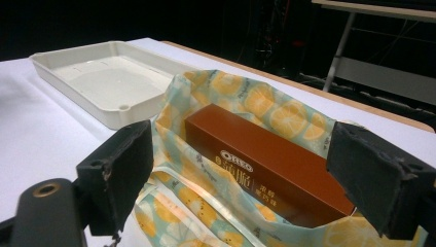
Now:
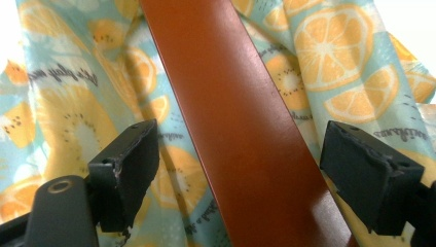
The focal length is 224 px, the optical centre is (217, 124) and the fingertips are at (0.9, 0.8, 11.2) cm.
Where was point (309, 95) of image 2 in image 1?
[293, 140]
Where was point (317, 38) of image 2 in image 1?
[281, 118]
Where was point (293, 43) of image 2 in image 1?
[270, 126]
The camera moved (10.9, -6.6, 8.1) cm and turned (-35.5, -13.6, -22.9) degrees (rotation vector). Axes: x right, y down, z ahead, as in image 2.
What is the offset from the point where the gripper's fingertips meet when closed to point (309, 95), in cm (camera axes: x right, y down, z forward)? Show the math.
In image 1: (293, 140)
Lens distortion: small
With the camera's turn undone = (293, 140) rotated by (35.5, 13.6, 22.9) degrees = (389, 36)
Disparity in x = 389 - 309 = 80 px
Pixels from centre = 389 - 217 = 172 px
Depth = (focal length × move right - pixels from centre × move ahead) / disparity = (224 × 10.9 - 172 × 8.1) / 80 = (2441.6 - 1393.2) / 80 = 1048.4 / 80 = 13.1 cm
Right of the camera = (x - centre x) × depth / focal length = (309 - 217) × 13.1 / 224 = 5.4 cm
Down from the camera = (y - centre y) × depth / focal length = (95 - 124) × 13.1 / 224 = -1.7 cm
Offset = (right, down, depth) - fingertips = (5.4, -1.7, 13.1) - (0.9, 0.8, 11.2) = (4.5, -2.5, 1.9) cm
Between the fingers? no
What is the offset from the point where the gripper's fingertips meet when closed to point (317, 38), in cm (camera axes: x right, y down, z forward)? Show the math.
In image 1: (281, 118)
Lens distortion: small
With the camera's turn undone = (281, 118) rotated by (35.5, 13.6, 22.9) degrees = (396, 1)
Disparity in x = 396 - 317 = 79 px
Pixels from centre = 396 - 217 = 179 px
Depth = (focal length × move right - pixels from centre × move ahead) / disparity = (224 × 10.9 - 179 × 8.1) / 79 = (2441.6 - 1449.9) / 79 = 991.7 / 79 = 12.6 cm
Right of the camera = (x - centre x) × depth / focal length = (317 - 217) × 12.6 / 224 = 5.6 cm
Down from the camera = (y - centre y) × depth / focal length = (38 - 124) × 12.6 / 224 = -4.8 cm
Offset = (right, down, depth) - fingertips = (5.6, -4.8, 12.6) - (0.9, 0.8, 11.2) = (4.7, -5.6, 1.4) cm
Between the fingers? no
